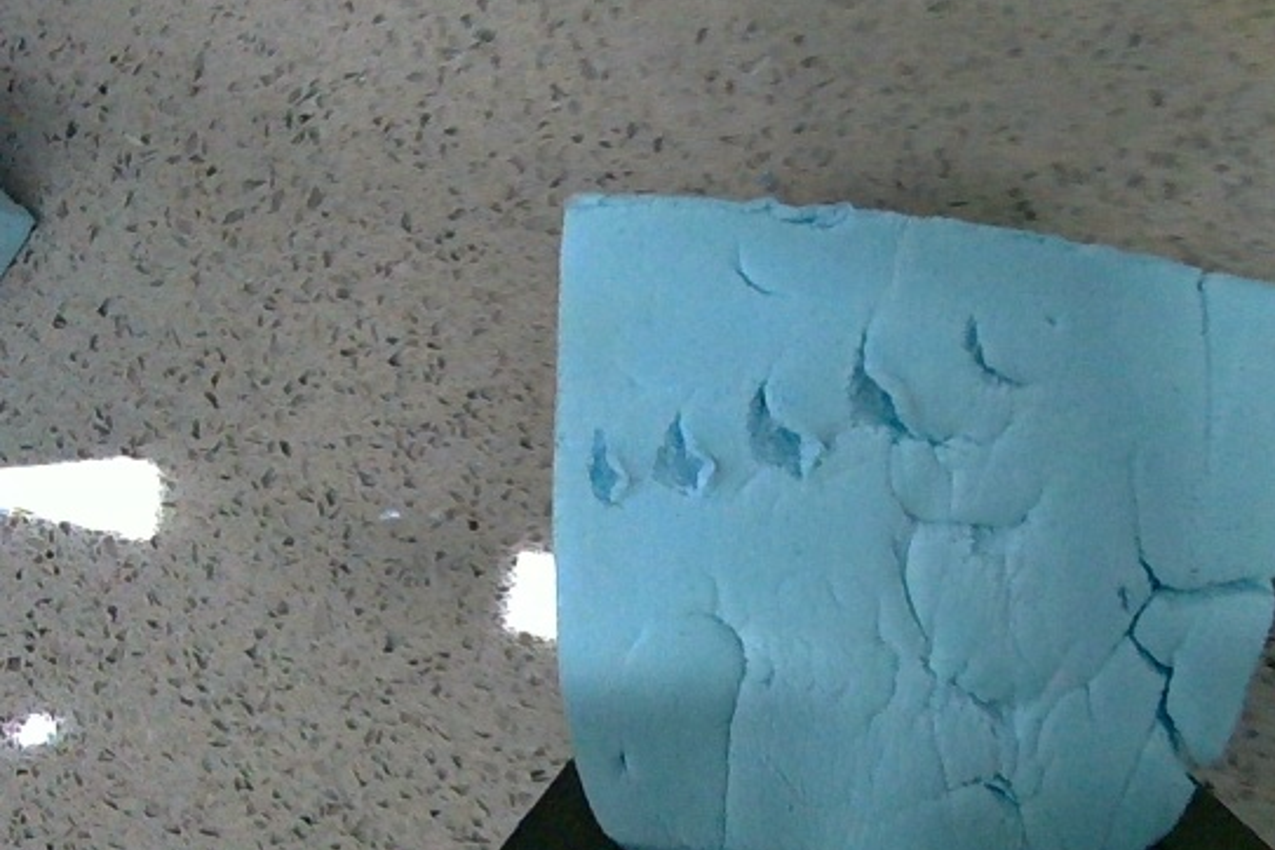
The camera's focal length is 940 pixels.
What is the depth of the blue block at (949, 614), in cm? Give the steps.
Real span ≈ 5.3 cm
Opposite edges: (557, 561), (1258, 656)
Span in the image = √((1258 − 557)² + (656 − 561)²) = 707 px
Distance = focal length × real span ÷ span in the image = 940 × 5.3 ÷ 707 = 7.0 cm
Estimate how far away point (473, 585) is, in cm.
16.3
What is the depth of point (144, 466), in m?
0.168
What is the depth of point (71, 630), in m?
0.172
